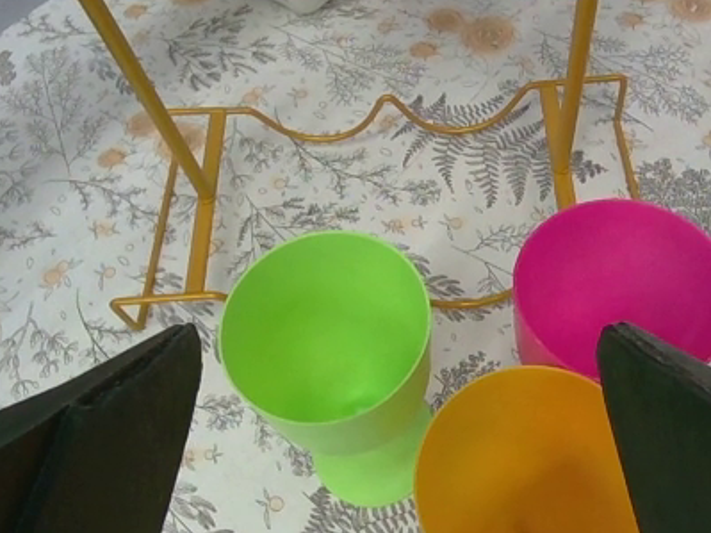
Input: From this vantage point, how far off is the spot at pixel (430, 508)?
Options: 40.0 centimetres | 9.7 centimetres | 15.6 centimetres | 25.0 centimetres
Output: 25.0 centimetres
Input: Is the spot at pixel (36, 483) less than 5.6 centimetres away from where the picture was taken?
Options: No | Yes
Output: No
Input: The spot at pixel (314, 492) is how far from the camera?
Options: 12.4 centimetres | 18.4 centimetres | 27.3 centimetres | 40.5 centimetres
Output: 40.5 centimetres
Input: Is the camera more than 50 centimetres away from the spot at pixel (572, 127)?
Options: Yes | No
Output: No
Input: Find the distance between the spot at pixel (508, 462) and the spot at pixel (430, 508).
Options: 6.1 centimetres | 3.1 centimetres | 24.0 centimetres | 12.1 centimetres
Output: 6.1 centimetres
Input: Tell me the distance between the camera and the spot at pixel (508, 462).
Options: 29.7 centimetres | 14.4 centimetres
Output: 29.7 centimetres
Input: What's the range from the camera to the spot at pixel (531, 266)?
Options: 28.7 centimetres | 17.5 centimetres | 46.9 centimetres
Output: 28.7 centimetres
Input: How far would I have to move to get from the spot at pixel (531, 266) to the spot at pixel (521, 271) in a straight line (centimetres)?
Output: 1.1 centimetres
